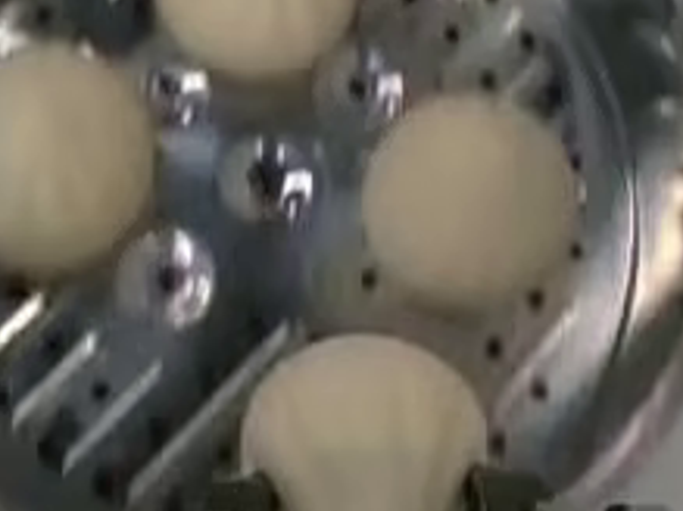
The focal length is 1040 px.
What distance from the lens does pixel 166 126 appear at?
0.37 m

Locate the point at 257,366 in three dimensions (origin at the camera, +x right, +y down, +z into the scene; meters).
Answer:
(-0.030, 0.038, 0.360)

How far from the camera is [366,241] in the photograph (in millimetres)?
374

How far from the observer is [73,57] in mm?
339

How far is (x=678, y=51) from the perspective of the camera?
34.5cm

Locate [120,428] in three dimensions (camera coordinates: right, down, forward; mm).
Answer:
(-75, 58, 346)

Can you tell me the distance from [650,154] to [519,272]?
6.5 cm

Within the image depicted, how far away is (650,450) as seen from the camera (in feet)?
0.98

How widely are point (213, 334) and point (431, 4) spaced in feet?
0.51

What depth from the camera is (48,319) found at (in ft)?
1.15

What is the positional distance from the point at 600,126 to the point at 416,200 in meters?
0.09

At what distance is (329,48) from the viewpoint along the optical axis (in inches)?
14.91

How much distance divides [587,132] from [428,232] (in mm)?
87

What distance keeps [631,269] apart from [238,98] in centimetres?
15.4

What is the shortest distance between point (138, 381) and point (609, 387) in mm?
157

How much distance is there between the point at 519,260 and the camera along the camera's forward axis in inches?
13.73

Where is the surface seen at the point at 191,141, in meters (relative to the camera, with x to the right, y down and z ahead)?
(-0.055, -0.041, 0.374)

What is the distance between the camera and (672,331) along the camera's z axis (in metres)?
0.32
